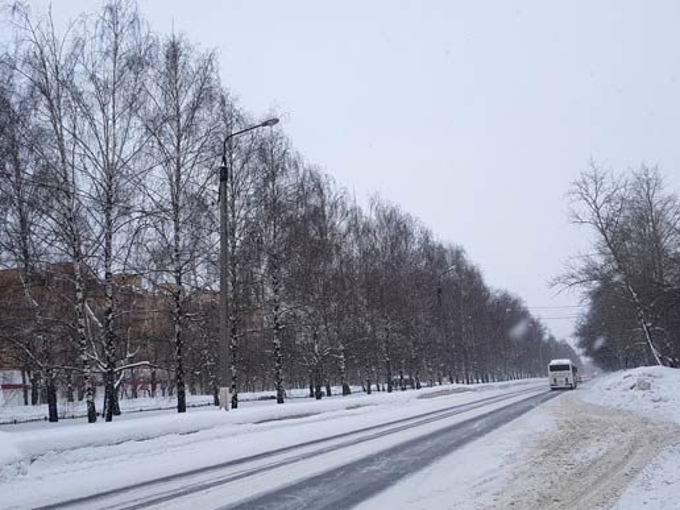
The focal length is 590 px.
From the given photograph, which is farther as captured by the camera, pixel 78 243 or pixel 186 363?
pixel 186 363

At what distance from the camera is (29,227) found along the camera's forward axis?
73.2ft

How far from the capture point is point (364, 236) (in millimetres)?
49658

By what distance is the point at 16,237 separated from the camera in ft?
73.2

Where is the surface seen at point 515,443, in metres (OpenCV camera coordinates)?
(3.90, 4.18, 13.09)

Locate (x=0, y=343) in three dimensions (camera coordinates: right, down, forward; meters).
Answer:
(-13.67, 3.56, 23.47)

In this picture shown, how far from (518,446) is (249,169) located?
20943 mm

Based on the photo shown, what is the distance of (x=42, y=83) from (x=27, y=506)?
17569 mm

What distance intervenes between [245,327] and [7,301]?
16.1 meters

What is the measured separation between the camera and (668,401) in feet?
80.5

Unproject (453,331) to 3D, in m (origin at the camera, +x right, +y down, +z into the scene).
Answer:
(14.25, 9.57, 73.77)

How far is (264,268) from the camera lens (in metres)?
34.9

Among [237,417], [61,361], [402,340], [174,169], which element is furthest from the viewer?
[402,340]

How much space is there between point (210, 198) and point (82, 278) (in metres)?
8.08

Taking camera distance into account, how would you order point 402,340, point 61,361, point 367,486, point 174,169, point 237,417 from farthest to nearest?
point 402,340, point 61,361, point 174,169, point 237,417, point 367,486

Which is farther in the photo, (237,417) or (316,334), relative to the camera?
(316,334)

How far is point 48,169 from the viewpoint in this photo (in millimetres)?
21340

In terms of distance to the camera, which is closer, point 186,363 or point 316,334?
point 316,334

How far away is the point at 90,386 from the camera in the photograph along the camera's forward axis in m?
20.9

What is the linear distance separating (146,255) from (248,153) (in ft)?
22.8

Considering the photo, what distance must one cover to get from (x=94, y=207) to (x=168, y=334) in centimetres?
1579

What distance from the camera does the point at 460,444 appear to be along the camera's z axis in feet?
43.7

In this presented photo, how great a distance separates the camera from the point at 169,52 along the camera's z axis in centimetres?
2479
